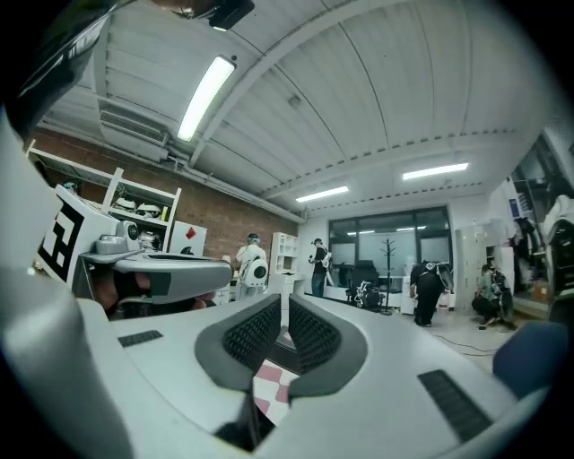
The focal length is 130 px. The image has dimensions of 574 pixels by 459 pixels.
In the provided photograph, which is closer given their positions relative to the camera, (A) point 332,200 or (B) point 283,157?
(B) point 283,157

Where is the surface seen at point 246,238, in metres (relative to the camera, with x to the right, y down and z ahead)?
(-1.026, 0.252, 3.453)

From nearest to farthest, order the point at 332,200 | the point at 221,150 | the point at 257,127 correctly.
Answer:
1. the point at 257,127
2. the point at 221,150
3. the point at 332,200

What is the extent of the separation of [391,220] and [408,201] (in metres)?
0.71

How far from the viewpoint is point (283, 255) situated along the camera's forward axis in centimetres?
402.6

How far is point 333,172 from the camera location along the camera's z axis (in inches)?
94.20

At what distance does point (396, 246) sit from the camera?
2.96 meters

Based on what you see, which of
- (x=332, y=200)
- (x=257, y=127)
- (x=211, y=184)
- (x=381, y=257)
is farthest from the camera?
(x=332, y=200)

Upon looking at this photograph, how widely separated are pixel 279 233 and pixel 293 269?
4.578 feet

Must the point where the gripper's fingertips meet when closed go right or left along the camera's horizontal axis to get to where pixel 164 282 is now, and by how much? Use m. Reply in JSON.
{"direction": "left", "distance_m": 0.085}

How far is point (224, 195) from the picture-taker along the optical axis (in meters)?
3.12

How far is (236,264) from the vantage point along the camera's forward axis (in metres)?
3.14

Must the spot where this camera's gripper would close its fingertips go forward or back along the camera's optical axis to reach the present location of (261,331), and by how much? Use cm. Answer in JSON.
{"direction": "back", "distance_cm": 2.8}

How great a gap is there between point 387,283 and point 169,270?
12.275ft

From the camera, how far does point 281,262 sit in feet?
12.89

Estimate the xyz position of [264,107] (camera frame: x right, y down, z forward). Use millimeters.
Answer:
(-276, -1562, 1394)

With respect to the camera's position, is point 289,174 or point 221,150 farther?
point 289,174

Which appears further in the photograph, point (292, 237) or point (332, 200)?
point (292, 237)

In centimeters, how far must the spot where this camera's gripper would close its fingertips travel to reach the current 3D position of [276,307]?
1.3

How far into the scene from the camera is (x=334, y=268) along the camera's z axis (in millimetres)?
4010

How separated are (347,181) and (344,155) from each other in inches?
32.66

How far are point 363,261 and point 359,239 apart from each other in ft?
4.97

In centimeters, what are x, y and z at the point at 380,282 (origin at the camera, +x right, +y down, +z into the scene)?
(235.3, 135.1, 283.1)

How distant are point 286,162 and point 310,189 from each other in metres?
1.08

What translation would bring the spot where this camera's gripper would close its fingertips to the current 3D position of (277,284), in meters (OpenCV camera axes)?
(-0.206, 1.447, 3.351)

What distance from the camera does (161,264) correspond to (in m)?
0.08

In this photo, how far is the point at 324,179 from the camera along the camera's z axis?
8.433 ft
